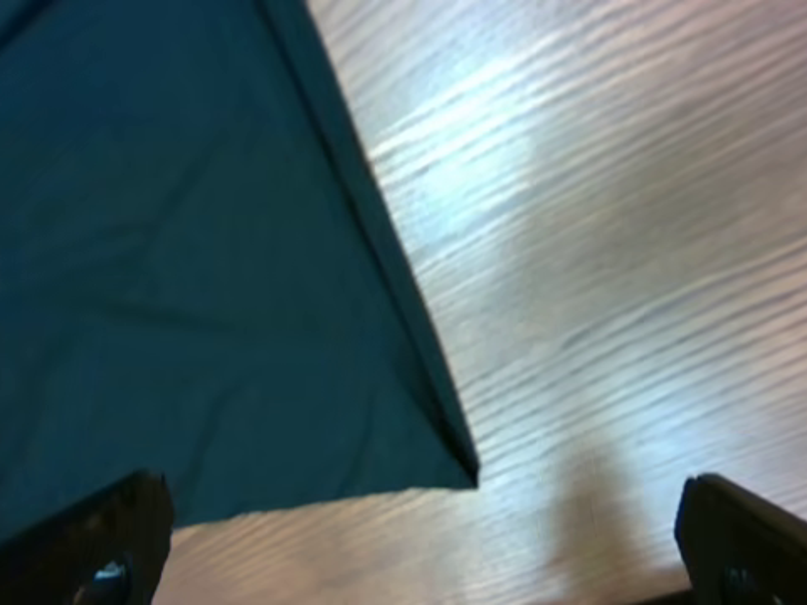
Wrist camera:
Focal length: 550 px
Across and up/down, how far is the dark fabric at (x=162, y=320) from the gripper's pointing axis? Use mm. left 197 mm, down 110 mm
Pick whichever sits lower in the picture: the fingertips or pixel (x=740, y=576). pixel (x=740, y=576)
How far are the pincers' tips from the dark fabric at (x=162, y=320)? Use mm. around 366 mm
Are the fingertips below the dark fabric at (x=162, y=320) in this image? yes
